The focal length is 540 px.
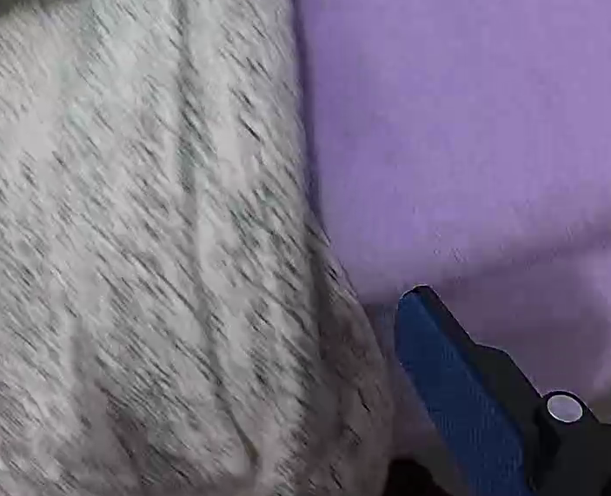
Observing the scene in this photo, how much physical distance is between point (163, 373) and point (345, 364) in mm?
50

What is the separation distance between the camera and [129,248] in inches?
5.74

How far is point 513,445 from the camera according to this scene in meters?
0.077

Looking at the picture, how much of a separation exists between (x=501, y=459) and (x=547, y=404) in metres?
0.012

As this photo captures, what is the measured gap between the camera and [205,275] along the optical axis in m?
0.143

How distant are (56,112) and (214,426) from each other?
11.2 cm

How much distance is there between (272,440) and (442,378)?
5.6 centimetres

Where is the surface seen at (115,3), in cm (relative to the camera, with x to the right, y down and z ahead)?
(-6.5, -8.6, 16.6)

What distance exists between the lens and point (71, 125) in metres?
0.158

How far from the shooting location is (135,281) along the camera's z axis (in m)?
0.144

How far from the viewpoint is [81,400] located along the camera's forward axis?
140mm

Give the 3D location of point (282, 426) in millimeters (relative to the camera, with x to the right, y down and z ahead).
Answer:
(-4, 48, 137)

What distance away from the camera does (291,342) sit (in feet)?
0.452

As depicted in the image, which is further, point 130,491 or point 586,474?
point 130,491

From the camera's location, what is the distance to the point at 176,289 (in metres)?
0.143

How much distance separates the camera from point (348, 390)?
0.490 feet

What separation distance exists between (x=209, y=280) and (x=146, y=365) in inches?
1.17

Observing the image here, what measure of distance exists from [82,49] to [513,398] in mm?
167

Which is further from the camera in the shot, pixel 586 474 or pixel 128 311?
pixel 128 311

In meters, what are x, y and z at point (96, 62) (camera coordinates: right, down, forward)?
(-0.069, -0.062, 0.161)
